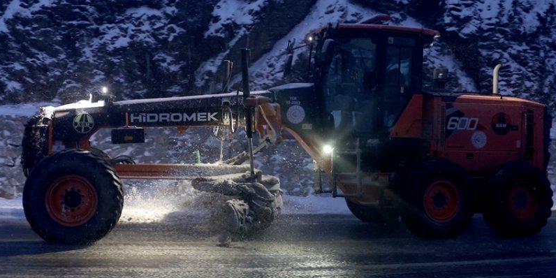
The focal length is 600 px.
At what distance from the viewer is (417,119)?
367 inches

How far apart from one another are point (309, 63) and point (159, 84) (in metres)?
7.96

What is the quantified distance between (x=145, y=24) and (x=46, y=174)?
10012mm

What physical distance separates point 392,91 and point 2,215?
6313 millimetres

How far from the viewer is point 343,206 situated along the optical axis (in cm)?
1160

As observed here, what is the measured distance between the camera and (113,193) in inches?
290

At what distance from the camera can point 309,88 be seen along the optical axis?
29.5ft

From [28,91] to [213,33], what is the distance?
5.14m

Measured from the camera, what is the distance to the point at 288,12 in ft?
57.3

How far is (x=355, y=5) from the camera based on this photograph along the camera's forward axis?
1837 cm

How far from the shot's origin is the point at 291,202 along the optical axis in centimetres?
1149

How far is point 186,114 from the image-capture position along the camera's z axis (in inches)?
335

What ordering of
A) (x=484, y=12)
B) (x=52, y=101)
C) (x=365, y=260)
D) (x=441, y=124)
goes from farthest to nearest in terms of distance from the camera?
(x=484, y=12)
(x=52, y=101)
(x=441, y=124)
(x=365, y=260)

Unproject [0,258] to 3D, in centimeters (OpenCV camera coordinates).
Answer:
(-300, 129, 653)

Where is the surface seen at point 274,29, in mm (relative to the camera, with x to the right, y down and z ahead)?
(-93, -3148, 17267)

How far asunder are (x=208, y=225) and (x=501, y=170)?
438 cm

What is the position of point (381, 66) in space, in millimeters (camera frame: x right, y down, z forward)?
(1551, -1095, 9039)

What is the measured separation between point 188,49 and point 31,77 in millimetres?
4181

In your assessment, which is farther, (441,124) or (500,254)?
(441,124)

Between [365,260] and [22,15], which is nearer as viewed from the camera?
[365,260]

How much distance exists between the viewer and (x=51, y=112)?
813cm

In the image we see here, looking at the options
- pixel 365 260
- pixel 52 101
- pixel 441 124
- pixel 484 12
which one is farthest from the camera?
pixel 484 12

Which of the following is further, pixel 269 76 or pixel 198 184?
pixel 269 76
